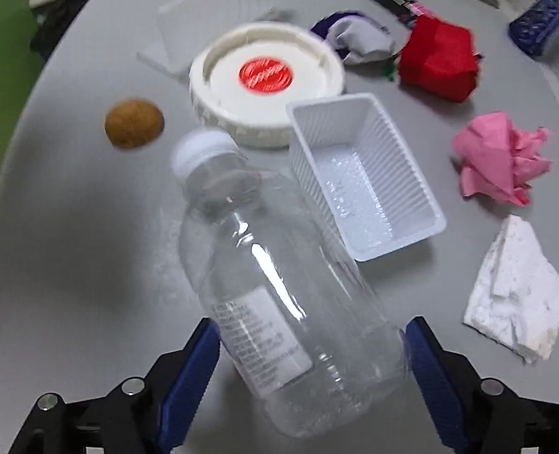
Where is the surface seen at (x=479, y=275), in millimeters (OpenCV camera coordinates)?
(119, 28, 162)

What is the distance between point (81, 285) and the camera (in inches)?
5.74

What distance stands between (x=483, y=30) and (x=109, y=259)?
40.8 centimetres

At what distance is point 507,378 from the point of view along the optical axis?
0.477ft

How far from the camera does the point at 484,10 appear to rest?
0.28 meters

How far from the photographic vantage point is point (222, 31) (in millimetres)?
189

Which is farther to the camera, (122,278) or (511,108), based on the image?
(511,108)

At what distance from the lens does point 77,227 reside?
0.15m

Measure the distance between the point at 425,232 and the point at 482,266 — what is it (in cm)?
6.9

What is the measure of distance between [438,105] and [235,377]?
0.729ft

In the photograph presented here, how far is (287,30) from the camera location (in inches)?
7.43

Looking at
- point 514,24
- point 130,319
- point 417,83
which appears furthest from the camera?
point 514,24

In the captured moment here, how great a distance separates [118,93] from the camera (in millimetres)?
183

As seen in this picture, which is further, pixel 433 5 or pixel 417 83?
pixel 433 5

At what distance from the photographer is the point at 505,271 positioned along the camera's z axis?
145 mm

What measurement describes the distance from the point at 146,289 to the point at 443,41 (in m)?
0.23

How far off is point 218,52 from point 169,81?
0.123 feet

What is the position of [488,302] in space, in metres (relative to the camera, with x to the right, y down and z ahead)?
(0.118, 0.042, 0.150)

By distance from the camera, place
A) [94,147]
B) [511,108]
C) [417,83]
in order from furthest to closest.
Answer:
[511,108] → [417,83] → [94,147]

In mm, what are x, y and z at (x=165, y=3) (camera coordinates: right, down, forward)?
(-104, -196, 216)

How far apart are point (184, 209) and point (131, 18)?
19.3 cm

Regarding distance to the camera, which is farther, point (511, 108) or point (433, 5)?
point (433, 5)

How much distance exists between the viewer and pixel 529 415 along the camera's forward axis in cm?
5.4
